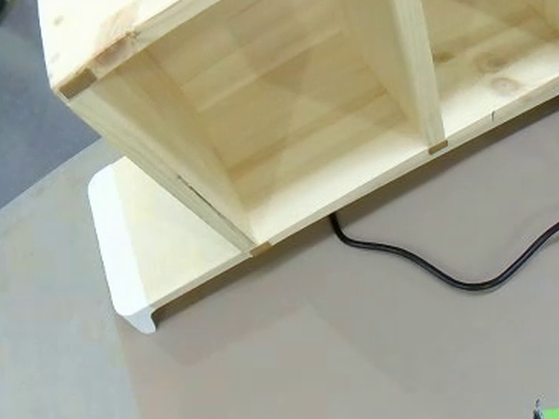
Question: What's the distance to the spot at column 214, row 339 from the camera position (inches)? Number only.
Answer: 22.3

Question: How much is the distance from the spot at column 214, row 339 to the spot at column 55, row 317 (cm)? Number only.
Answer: 53.1

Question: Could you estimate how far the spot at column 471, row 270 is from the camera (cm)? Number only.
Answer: 50.2

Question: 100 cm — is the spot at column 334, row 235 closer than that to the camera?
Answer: yes

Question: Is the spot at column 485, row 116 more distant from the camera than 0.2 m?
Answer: yes

